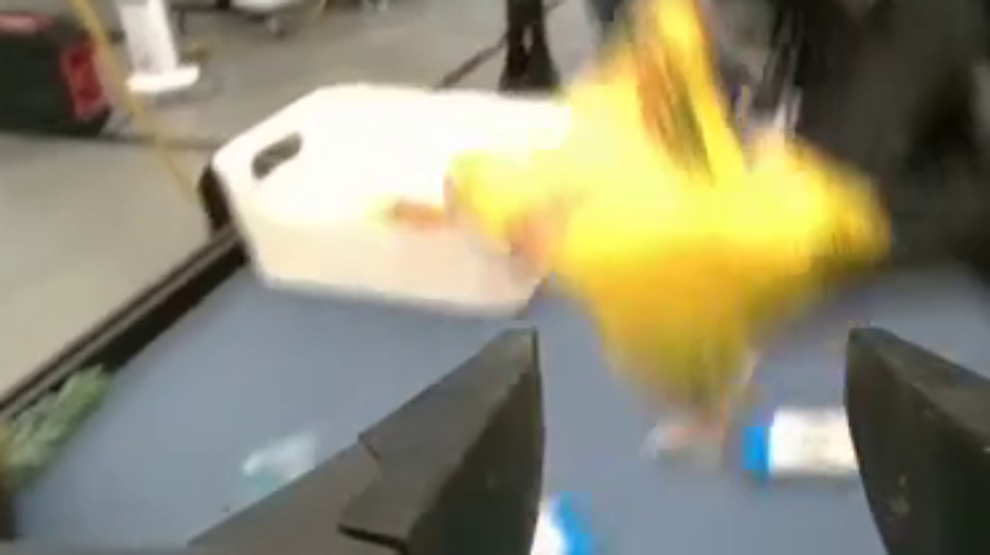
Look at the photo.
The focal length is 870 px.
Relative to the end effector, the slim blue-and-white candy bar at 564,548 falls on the left.
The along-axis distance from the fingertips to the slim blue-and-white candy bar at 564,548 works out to 17 cm.
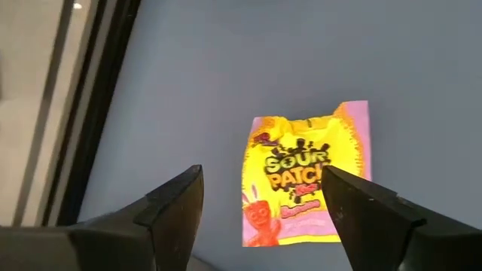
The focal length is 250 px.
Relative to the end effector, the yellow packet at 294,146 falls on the right.
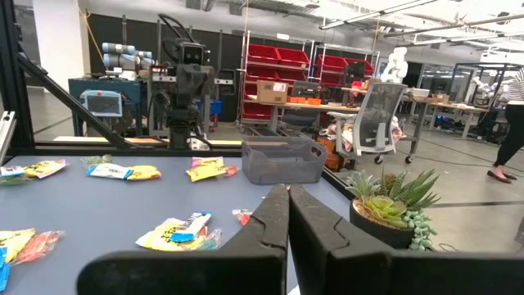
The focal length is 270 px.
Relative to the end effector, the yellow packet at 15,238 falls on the left.
